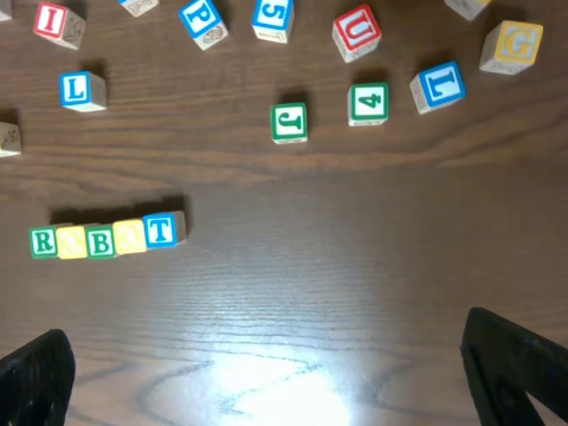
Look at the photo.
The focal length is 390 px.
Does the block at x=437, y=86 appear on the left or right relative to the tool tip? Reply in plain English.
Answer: The side of the gripper that the block at x=437, y=86 is on is the right.
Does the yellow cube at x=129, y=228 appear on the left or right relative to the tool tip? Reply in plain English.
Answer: The side of the gripper that the yellow cube at x=129, y=228 is on is the left.
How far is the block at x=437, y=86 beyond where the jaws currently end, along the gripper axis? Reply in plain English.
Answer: For the fingertips to be even with the block at x=437, y=86, the arm must advance 0.252 meters.
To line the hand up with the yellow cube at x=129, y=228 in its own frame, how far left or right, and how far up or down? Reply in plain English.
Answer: The in-plane displacement from the gripper axis to the yellow cube at x=129, y=228 amounts to 0.119 meters left and 0.092 meters down.
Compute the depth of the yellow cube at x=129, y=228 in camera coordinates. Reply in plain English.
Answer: The yellow cube at x=129, y=228 has a depth from the camera of 0.357 meters.
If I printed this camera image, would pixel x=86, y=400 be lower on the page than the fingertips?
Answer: Yes.
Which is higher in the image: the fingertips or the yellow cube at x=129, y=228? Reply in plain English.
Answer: The yellow cube at x=129, y=228 is higher in the image.
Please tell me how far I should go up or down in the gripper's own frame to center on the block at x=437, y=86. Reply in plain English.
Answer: In the eye-in-hand camera, the up/down gap between the gripper's aim and the block at x=437, y=86 is 0.035 meters up.
